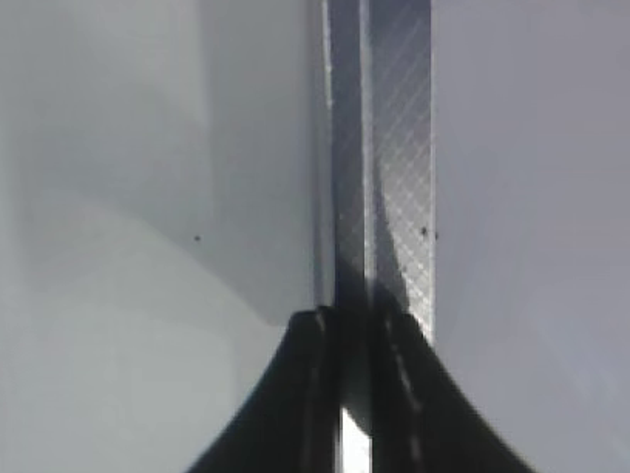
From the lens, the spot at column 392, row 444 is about 8.9 centimeters away.
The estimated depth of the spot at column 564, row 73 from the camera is 12.2 centimeters.
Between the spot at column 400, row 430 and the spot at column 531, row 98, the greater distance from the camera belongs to the spot at column 531, row 98.
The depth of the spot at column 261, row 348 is 13.8 centimeters.
